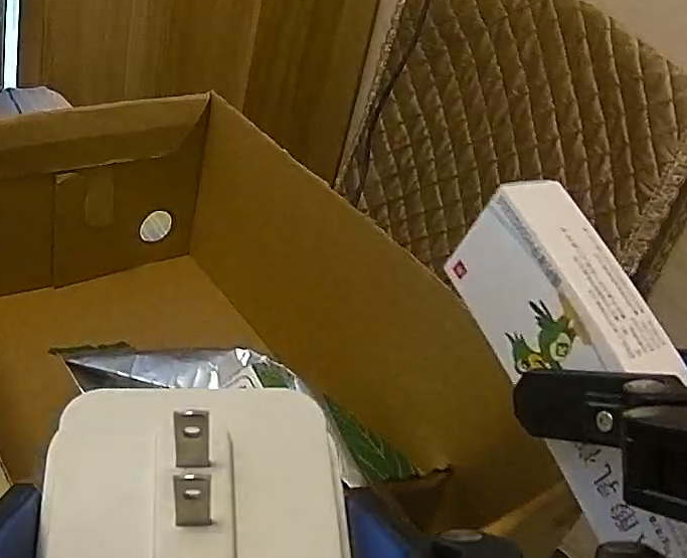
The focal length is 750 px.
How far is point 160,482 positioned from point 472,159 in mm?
773

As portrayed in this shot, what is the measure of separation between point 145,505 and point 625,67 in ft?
2.324

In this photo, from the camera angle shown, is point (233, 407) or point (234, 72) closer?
point (233, 407)

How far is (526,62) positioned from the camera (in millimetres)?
788

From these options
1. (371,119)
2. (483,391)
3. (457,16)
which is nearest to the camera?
(483,391)

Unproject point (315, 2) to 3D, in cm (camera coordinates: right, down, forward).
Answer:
(-2.6, -35.5, 92.1)

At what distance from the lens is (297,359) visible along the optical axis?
46.2cm

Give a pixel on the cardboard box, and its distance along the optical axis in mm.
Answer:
(312, 243), 423 mm

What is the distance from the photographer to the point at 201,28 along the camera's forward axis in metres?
0.827

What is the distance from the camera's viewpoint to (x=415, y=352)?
0.370m

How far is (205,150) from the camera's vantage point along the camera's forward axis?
1.610ft

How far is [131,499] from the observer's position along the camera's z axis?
4.96 inches

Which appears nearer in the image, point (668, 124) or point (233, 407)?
point (233, 407)

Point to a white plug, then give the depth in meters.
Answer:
(195, 535), 0.122 meters

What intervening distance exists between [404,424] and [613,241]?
43.5 centimetres

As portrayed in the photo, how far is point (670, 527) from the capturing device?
17.7 cm

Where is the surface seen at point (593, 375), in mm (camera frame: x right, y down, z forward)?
(65, 24, 185)

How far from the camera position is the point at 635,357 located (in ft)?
0.624

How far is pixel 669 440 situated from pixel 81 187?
394mm
